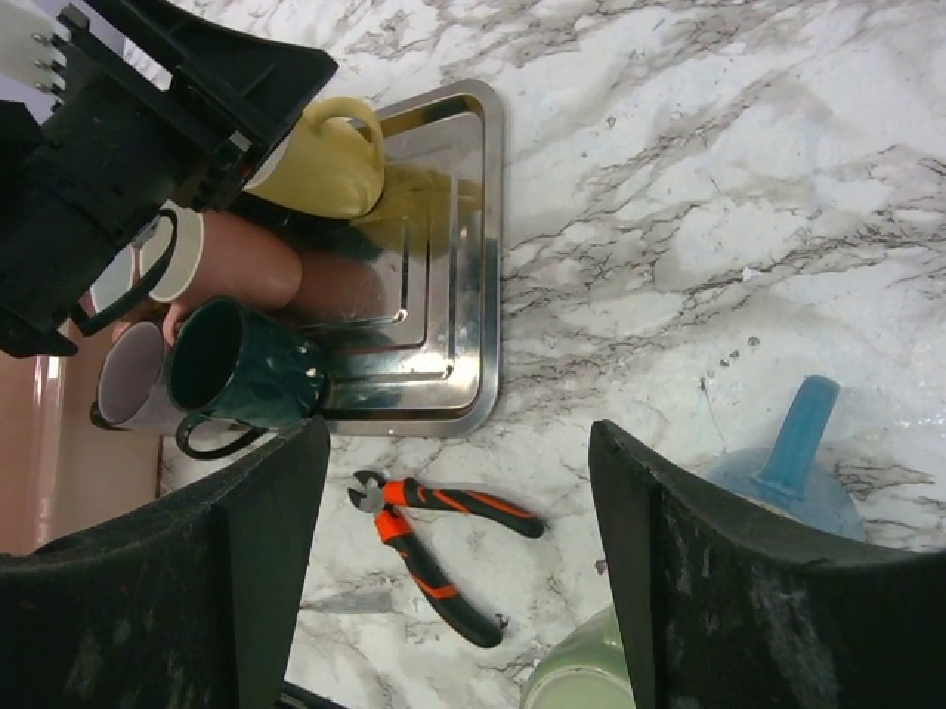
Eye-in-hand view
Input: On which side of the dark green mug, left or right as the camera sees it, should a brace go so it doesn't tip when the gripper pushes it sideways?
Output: Left
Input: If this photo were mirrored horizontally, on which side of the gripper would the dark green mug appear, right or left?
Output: Right
